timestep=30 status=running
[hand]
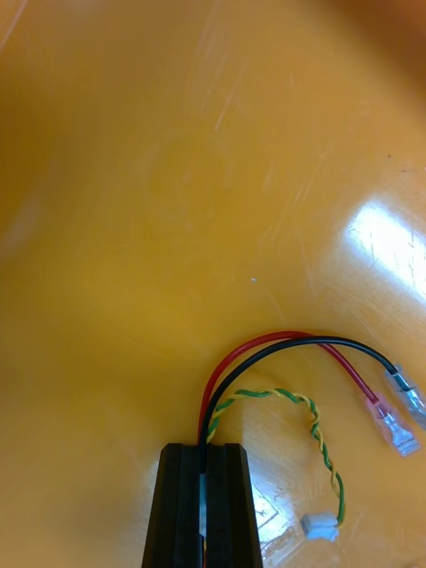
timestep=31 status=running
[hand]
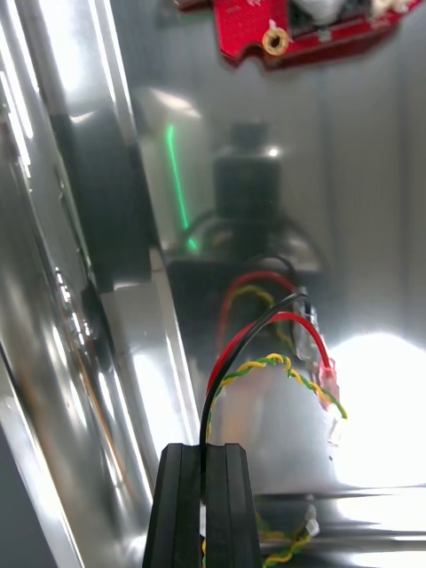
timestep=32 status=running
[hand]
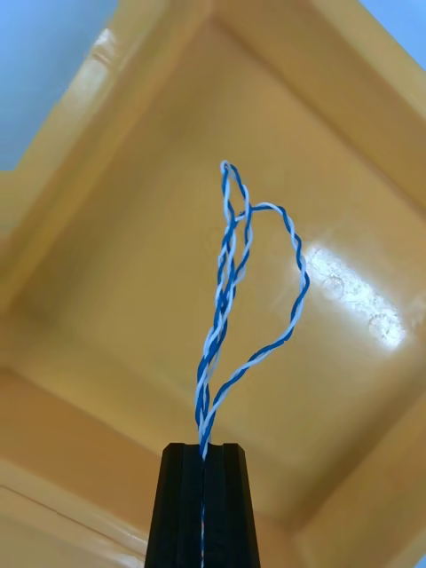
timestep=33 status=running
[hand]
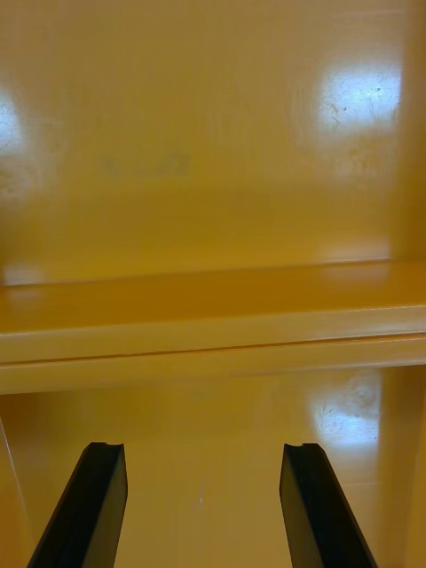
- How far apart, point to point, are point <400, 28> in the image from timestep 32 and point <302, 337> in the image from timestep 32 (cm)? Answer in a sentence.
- The 3D distance between point <400, 28> in the image from timestep 32 and point <302, 337> in the image from timestep 32 comes to 21.5 centimeters.
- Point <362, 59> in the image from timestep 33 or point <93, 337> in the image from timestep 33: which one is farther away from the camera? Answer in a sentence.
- Of point <362, 59> in the image from timestep 33 and point <93, 337> in the image from timestep 33, the one with the larger depth is point <362, 59> in the image from timestep 33.
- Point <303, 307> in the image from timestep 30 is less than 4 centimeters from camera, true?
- nope
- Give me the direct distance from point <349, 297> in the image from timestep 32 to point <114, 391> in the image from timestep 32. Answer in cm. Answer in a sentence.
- A straight line from point <349, 297> in the image from timestep 32 to point <114, 391> in the image from timestep 32 would be 18.8 centimeters long.
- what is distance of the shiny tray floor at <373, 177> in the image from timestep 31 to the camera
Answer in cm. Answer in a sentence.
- The range from the camera to the shiny tray floor at <373, 177> in the image from timestep 31 is 10.4 centimeters.
